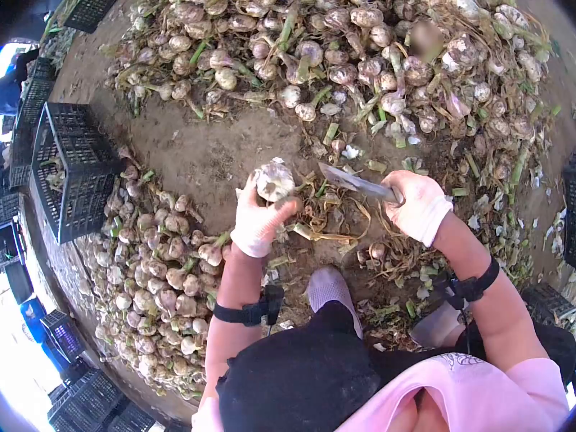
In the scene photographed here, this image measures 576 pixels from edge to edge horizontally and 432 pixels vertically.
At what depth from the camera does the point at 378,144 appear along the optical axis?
41.6 cm

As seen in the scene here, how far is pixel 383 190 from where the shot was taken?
0.271m

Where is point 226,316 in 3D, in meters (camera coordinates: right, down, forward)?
(-0.095, 0.152, 0.300)

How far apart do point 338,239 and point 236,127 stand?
1.086 feet

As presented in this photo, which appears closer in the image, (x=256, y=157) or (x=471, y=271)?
(x=471, y=271)

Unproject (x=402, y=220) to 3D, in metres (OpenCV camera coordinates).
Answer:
(0.150, 0.006, 0.263)

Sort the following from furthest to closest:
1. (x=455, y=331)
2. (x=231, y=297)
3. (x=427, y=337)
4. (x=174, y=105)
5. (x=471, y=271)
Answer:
(x=174, y=105) → (x=427, y=337) → (x=455, y=331) → (x=231, y=297) → (x=471, y=271)

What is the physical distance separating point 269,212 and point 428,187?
0.212 meters

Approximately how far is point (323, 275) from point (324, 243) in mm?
70

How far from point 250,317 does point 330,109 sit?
1.360ft

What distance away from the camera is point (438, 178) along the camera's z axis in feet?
1.273

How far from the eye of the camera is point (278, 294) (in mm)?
351

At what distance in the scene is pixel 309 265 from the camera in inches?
19.20

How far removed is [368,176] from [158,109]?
0.576m

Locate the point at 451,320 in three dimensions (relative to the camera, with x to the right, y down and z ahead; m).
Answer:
(0.368, 0.238, 0.355)

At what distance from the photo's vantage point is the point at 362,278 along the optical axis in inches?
18.41

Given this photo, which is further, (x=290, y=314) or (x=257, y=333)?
(x=290, y=314)

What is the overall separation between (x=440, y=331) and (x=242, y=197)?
0.520 metres

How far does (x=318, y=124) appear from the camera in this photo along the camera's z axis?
1.420 ft

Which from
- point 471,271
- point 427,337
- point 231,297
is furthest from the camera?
point 427,337

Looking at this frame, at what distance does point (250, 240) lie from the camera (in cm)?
29.1

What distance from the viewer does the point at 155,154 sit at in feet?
1.706
